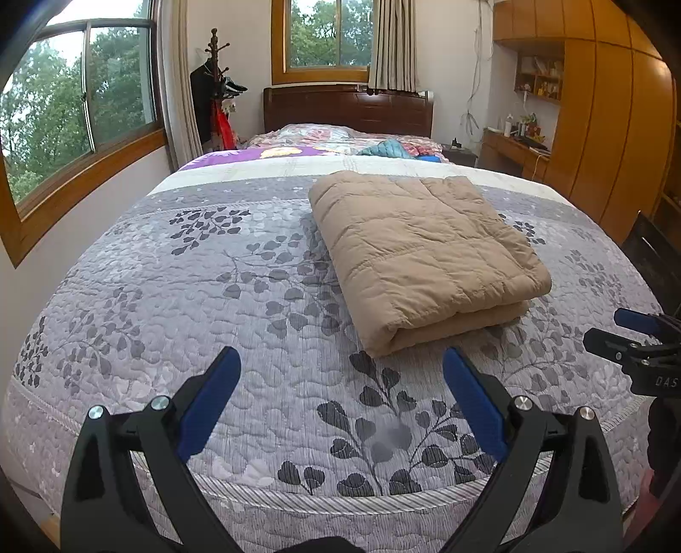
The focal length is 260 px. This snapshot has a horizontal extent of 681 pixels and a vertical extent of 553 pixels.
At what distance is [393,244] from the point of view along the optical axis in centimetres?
24.6

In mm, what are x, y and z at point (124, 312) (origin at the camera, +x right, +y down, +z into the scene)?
(-303, 45, 264)

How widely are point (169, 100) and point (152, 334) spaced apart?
187.3 centimetres

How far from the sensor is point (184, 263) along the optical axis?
34.2 centimetres

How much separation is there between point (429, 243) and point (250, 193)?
16.64 inches

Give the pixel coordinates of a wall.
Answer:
(85, 218)

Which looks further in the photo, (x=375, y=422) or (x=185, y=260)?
(x=185, y=260)

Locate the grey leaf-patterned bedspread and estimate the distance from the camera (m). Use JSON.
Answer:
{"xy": [213, 298], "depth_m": 0.293}

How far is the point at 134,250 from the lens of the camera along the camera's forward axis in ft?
1.211

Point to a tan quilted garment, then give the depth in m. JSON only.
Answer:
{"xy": [421, 251], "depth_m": 0.239}

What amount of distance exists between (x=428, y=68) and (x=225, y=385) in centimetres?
313.2

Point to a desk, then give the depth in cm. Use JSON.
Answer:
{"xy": [512, 148], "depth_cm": 195.4}

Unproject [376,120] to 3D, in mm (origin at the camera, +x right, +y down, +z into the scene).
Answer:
(354, -1681, 2350)

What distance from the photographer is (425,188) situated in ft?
1.155

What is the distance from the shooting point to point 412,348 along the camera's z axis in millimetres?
251

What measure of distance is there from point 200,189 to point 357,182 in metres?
0.450

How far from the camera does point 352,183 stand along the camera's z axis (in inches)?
13.41

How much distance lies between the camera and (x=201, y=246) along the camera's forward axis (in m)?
0.373

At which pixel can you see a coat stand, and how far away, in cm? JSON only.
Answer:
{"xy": [215, 94], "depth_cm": 154.3}

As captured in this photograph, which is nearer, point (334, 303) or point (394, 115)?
point (334, 303)

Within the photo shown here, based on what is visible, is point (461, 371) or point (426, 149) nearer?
point (461, 371)

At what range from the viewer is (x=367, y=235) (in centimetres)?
25.8

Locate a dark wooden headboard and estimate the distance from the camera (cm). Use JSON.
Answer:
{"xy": [349, 111], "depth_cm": 228.7}
